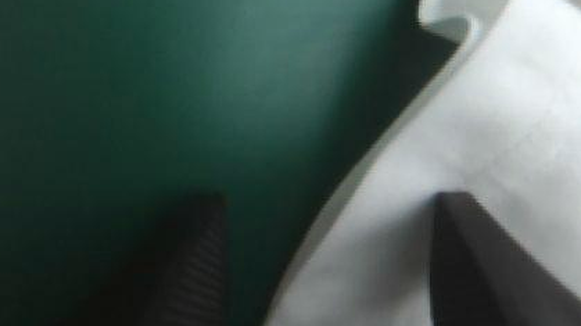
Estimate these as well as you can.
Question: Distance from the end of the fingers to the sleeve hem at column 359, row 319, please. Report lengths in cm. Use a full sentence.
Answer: Measured at the fingertips, my distance to the sleeve hem at column 359, row 319 is 1.5 cm.

